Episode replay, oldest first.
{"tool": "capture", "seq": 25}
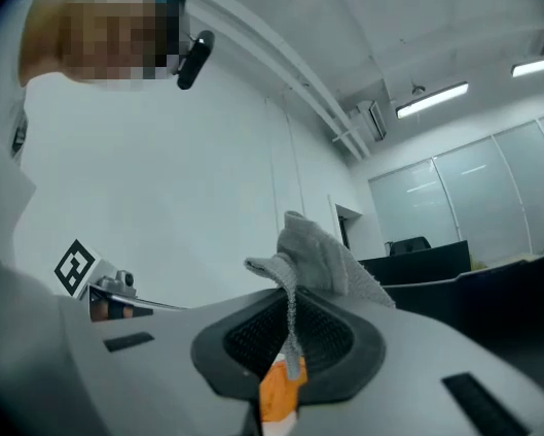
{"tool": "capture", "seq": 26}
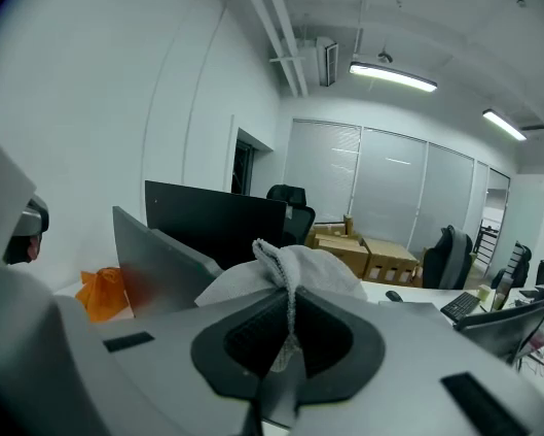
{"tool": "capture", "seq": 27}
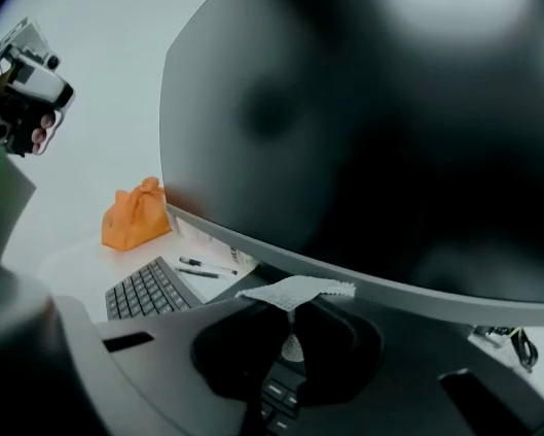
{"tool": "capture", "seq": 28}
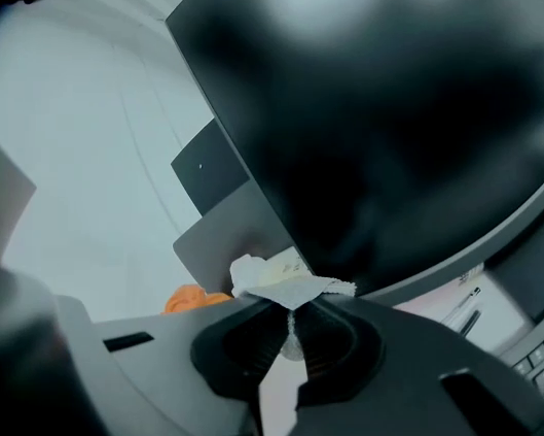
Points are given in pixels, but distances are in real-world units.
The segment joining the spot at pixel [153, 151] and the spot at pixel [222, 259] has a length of 2.7 ft.
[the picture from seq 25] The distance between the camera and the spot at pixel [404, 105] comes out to 4.4 ft.
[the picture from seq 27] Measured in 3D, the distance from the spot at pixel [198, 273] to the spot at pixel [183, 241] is 0.6 ft.
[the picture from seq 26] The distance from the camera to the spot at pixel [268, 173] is 8.9 ft.
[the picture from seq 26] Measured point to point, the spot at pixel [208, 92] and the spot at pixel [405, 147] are 9.3 ft apart.
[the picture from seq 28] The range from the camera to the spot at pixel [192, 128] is 3.7 ft.
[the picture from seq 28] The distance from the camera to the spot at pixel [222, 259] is 0.9 ft.
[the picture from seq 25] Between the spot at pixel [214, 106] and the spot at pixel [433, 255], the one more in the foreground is the spot at pixel [433, 255].
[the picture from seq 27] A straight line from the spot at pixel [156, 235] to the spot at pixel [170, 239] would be 0.2 ft long.
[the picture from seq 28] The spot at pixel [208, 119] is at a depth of 4.6 ft.
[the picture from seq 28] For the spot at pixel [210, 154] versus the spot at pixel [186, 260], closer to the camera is the spot at pixel [186, 260].
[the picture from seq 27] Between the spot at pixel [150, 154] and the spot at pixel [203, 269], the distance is 2.4 ft.
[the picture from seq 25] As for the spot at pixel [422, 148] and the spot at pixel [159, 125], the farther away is the spot at pixel [422, 148].
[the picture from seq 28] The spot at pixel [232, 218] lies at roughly 0.8 ft from the camera.
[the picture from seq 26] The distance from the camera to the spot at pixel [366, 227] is 7.7 ft.
